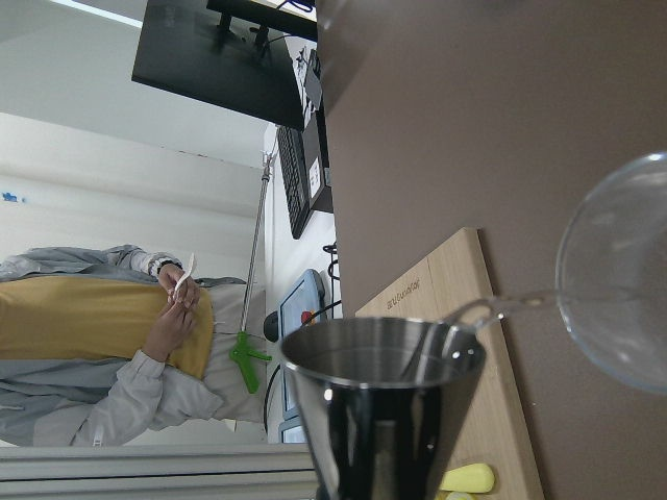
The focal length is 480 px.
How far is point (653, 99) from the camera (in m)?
0.335
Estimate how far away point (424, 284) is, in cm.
52.5
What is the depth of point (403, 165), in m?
0.634
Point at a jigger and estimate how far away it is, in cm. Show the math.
Pixel: (380, 426)
Opposite edges: (298, 408), (467, 408)
Span in pixels = 467 − 298 = 169 px
Real span ≈ 6.4 cm
Depth = focal length × real span ÷ span in pixels = 480 × 6.4 ÷ 169 = 18.2 cm
